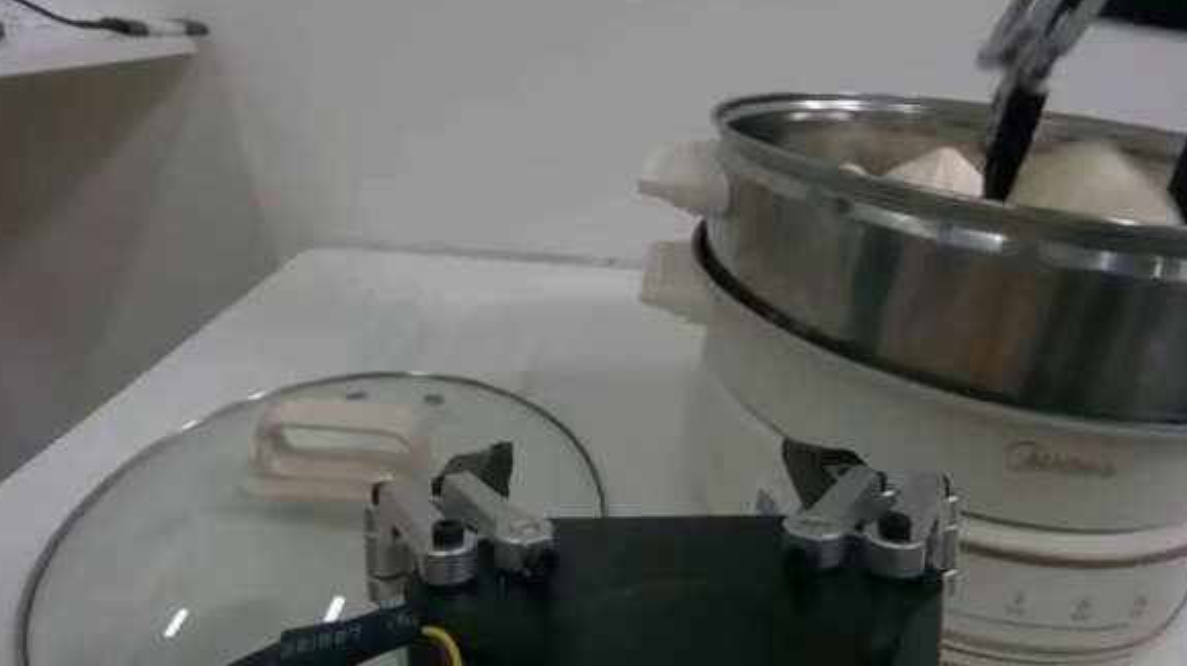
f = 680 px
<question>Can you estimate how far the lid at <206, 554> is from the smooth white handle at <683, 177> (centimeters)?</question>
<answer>31.1</answer>
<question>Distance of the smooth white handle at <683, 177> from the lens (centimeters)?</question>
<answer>33.1</answer>
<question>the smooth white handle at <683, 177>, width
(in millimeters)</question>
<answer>43</answer>
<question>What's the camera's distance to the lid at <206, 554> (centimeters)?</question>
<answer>34.5</answer>
